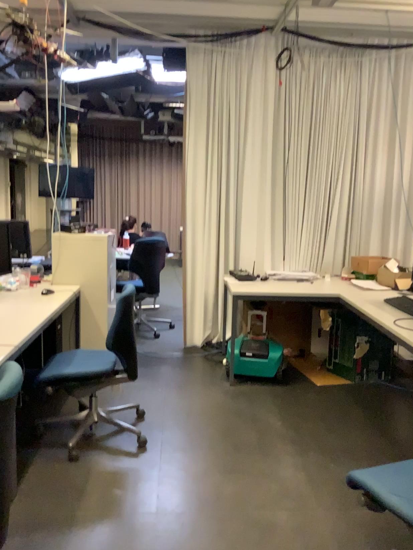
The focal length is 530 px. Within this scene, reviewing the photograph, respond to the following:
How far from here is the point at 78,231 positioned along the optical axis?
14.4ft

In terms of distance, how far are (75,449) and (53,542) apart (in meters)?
0.77

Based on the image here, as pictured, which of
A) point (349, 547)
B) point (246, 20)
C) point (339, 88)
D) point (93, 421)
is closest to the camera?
point (349, 547)

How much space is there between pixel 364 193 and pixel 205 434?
274 centimetres

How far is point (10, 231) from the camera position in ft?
11.8

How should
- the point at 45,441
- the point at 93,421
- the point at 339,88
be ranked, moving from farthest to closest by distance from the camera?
the point at 339,88, the point at 93,421, the point at 45,441

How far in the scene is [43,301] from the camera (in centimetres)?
338

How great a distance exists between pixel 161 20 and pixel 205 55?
0.51 metres

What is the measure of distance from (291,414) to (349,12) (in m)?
3.00

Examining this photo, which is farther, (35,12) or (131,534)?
(35,12)

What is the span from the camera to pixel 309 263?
492 centimetres

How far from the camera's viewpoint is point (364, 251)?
4.91 m

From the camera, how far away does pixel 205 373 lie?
14.2 feet

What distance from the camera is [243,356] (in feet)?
13.8

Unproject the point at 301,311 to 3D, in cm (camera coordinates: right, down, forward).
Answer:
(88, 34, 491)

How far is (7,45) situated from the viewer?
2884 mm

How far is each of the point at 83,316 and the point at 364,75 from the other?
3193 mm

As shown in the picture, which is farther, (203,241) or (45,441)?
(203,241)

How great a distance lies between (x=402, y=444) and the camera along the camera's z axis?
10.3 feet

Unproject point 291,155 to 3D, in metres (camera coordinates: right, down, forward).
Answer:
(0.76, -1.07, 4.75)

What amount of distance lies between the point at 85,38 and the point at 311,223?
2.56 m

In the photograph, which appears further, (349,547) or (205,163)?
(205,163)

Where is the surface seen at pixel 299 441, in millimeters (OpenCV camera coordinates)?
(548, 988, 3162)
